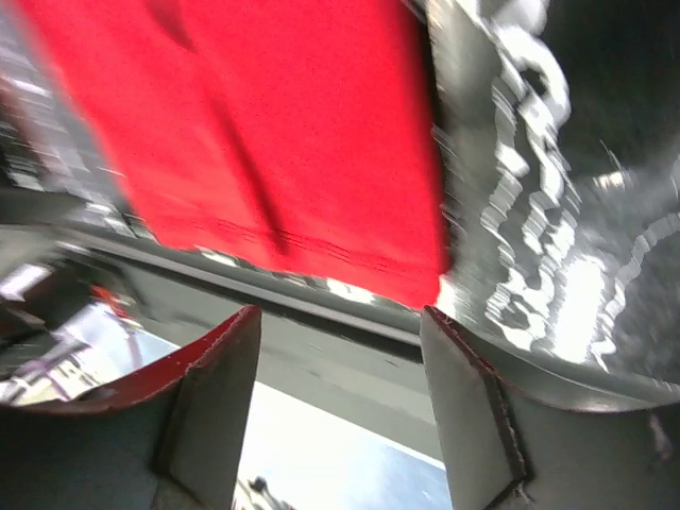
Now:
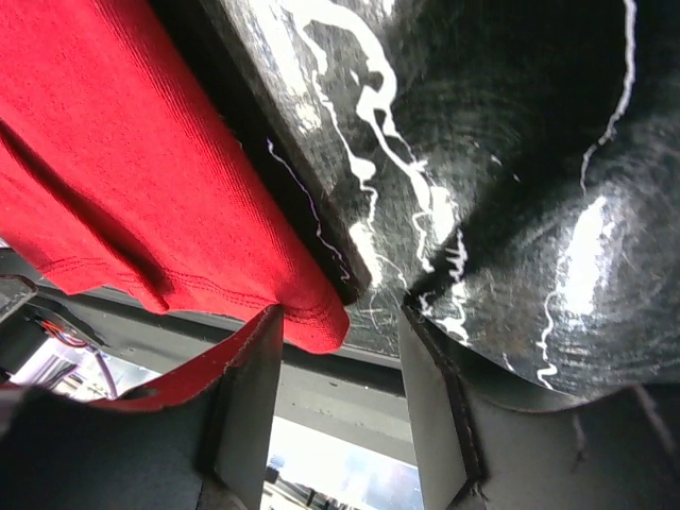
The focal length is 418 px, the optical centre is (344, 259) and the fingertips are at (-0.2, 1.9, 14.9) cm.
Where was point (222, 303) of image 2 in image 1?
[335, 264]
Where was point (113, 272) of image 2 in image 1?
[231, 232]
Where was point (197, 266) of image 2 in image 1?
[324, 229]
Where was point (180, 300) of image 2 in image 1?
[289, 262]
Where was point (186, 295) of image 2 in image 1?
[297, 258]
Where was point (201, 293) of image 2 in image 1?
[315, 255]
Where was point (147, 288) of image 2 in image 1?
[269, 248]
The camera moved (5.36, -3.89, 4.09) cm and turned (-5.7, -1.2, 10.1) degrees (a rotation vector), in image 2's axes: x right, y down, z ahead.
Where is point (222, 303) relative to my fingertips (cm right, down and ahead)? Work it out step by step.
In image 1: (335, 264)
Lens distortion: small
Without the rotation = (335, 264) rotated by (5.7, 1.2, -10.1) degrees = (341, 223)
Disparity in x = 341 - 222 = 119 px
Pixels from centre = 341 - 344 = -3 px
Depth = (focal length * move right - pixels from centre * move ahead) / disparity = (418 * 5.36 - (-3) * 4.09) / 119 = (2240.48 - (-12.27)) / 119 = 2252.75 / 119 = 18.9 cm
Right of the camera = (x - centre x) * depth / focal length = (222 - 344) * 18.9 / 418 = -5.5 cm
Down from the camera = (y - centre y) * depth / focal length = (303 - 259) * 18.9 / 418 = 2.0 cm
From the fingertips = (right, down, depth) - fingertips = (-5.5, 2.0, 18.9) - (-0.2, 1.9, 14.9) = (-5.3, 0.1, 4.0) cm
Would the fingertips close on that exact spot? no
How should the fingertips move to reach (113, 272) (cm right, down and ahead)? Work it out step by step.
In image 1: (231, 232)
Lens distortion: small
Without the rotation = (231, 232) rotated by (5.7, 1.2, -10.1) degrees = (233, 210)
Disparity in x = 233 - 113 = 120 px
Pixels from centre = 233 - 344 = -111 px
Depth = (focal length * move right - pixels from centre * move ahead) / disparity = (418 * 5.36 - (-111) * 4.09) / 120 = (2240.48 - (-453.99)) / 120 = 2694.47 / 120 = 22.5 cm
Right of the camera = (x - centre x) * depth / focal length = (113 - 344) * 22.5 / 418 = -12.4 cm
Down from the camera = (y - centre y) * depth / focal length = (272 - 259) * 22.5 / 418 = 0.7 cm
From the fingertips = (right, down, depth) - fingertips = (-12.4, 0.7, 22.5) - (-0.2, 1.9, 14.9) = (-12.2, -1.2, 7.6) cm
Would the fingertips close on that exact spot? no
